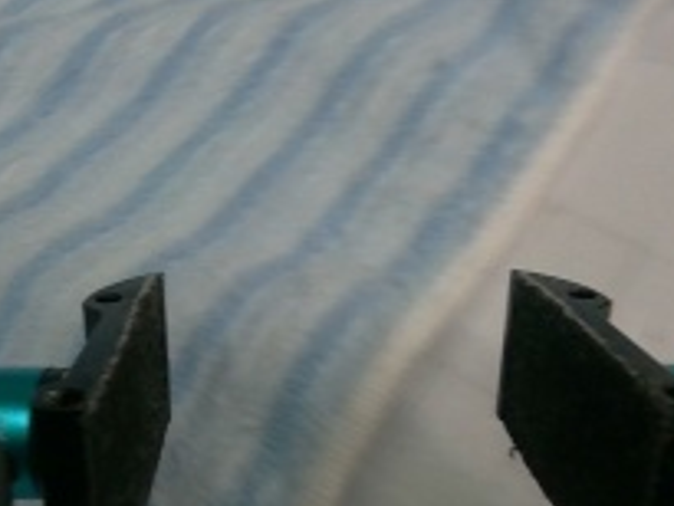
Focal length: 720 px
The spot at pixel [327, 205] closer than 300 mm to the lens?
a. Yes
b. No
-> a.
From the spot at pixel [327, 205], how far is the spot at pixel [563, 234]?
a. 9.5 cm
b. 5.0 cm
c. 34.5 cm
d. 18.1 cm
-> b.
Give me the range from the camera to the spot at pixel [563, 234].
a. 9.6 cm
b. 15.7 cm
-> b.
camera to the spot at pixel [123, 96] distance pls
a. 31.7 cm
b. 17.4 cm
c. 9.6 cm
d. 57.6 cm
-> b.
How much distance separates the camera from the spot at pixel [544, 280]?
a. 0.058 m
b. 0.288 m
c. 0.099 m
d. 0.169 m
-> c.
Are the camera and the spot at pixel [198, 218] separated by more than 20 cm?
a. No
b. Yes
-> a.
